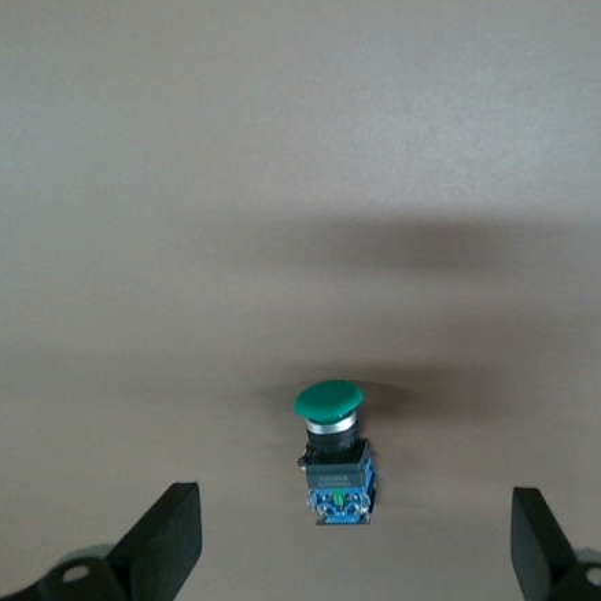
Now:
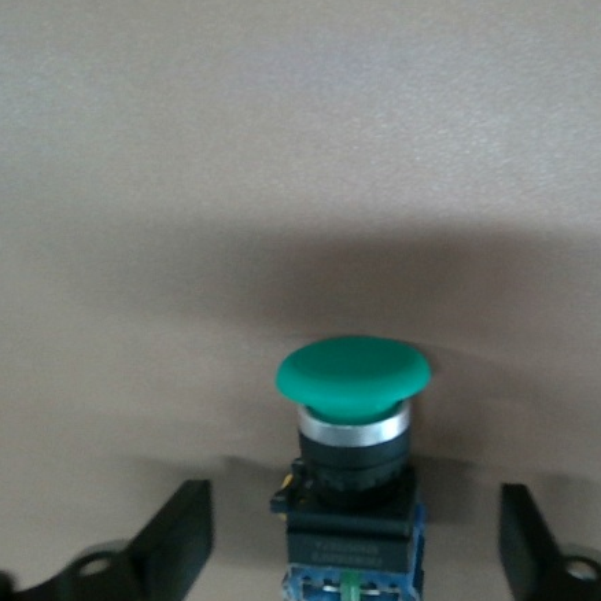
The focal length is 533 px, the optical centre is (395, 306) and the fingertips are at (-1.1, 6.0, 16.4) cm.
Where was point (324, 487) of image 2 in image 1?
[320, 453]
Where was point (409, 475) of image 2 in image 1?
[362, 443]
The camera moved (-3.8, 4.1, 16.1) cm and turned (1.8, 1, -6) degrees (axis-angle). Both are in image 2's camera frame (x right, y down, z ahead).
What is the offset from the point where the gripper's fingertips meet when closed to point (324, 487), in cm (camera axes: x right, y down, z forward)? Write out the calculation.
Same point in image 1: (320, 453)
Lens distortion: small
With the camera's turn undone = (320, 453) rotated by (-1.8, -1, 6) degrees = (294, 462)
Disparity in x = 294 - 324 = -30 px
Pixels from centre = 294 - 395 = -101 px
Depth = (focal length · move right - pixels from centre · move ahead) / disparity = (533 · (-3.8) - (-101) · 16.1) / (-30) = (-2025.4 - (-1626.1)) / (-30) = -399.3 / (-30) = 13.3 cm
Right of the camera = (x - centre x) · depth / focal length = (324 - 395) · 13.3 / 533 = -1.8 cm
Down from the camera = (y - centre y) · depth / focal length = (487 - 306) · 13.3 / 533 = 4.5 cm
From the fingertips = (right, down, depth) - fingertips = (-1.8, 4.5, 13.3) - (-1.1, 6.0, 16.4) = (-0.7, -1.5, -3.1) cm
Between the fingers? maybe
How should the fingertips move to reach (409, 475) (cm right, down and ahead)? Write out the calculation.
Same point in image 1: (362, 443)
Lens distortion: small
With the camera's turn undone = (362, 443) rotated by (-1.8, -1, 6) degrees = (337, 456)
Disparity in x = 337 - 409 = -72 px
Pixels from centre = 337 - 395 = -58 px
Depth = (focal length · move right - pixels from centre · move ahead) / disparity = (533 · (-3.8) - (-58) · 16.1) / (-72) = (-2025.4 - (-933.8)) / (-72) = -1091.6 / (-72) = 15.2 cm
Right of the camera = (x - centre x) · depth / focal length = (409 - 395) · 15.2 / 533 = 0.4 cm
Down from the camera = (y - centre y) · depth / focal length = (475 - 306) · 15.2 / 533 = 4.8 cm
From the fingertips = (right, down, depth) - fingertips = (0.4, 4.8, 15.2) - (-1.1, 6.0, 16.4) = (1.5, -1.2, -1.2) cm
Between the fingers? maybe
